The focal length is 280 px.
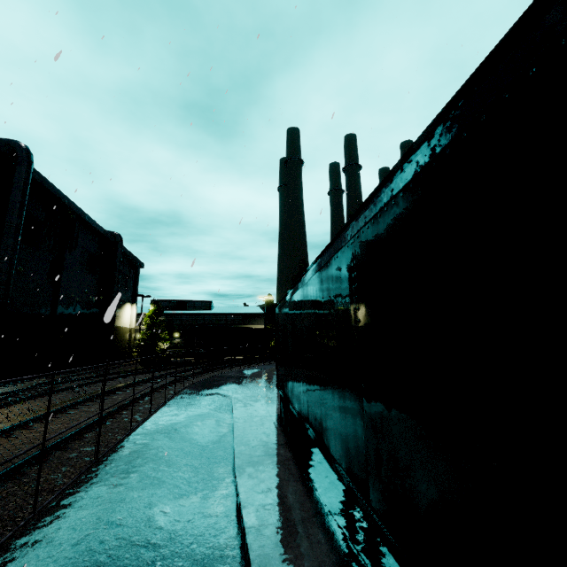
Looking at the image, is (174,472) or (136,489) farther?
(174,472)

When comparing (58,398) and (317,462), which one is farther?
(58,398)

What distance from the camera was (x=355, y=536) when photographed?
142 inches

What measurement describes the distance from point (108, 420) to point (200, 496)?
5479mm

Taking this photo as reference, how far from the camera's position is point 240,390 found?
14594 millimetres

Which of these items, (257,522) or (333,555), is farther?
(257,522)

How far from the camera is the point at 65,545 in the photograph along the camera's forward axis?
3752mm

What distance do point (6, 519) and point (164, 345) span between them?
140ft

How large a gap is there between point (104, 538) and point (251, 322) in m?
47.7

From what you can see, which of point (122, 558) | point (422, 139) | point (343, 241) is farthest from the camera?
point (122, 558)

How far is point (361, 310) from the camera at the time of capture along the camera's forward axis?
2.76 m

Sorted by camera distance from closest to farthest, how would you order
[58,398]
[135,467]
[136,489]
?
[136,489]
[135,467]
[58,398]

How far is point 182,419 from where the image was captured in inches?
386

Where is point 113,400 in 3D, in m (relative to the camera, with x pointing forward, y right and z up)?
(12.40, -7.42, -5.13)

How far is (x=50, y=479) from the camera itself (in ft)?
17.5

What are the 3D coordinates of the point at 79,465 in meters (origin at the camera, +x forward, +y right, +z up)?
(5.99, -4.31, -3.85)

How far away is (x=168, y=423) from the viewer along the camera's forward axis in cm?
941

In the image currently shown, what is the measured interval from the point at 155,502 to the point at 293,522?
8.88 ft

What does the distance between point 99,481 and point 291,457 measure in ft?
12.4

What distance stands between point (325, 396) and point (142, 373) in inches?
903

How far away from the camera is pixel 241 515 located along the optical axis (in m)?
4.27

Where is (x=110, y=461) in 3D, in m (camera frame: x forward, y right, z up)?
(6.42, -3.92, -4.02)

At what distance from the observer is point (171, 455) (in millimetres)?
6969
